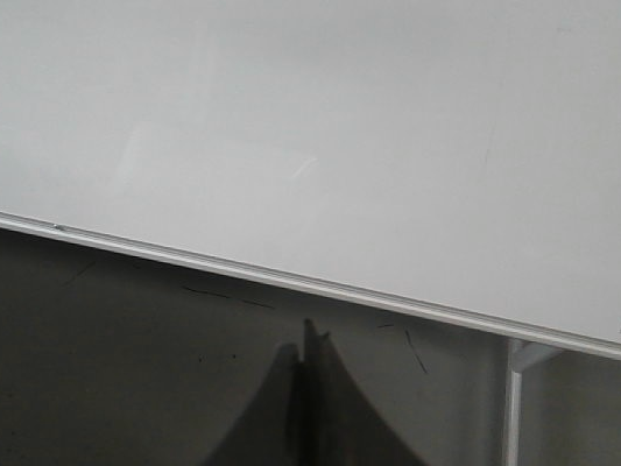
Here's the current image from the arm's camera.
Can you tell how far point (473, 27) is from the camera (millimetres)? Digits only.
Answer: 375
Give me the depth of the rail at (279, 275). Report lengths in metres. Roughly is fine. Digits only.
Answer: 0.51
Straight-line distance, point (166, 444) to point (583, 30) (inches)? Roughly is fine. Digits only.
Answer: 40
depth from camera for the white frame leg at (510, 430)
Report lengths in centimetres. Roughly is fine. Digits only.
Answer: 102
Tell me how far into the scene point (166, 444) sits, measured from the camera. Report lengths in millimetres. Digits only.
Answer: 1095
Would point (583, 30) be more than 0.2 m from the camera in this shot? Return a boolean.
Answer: True
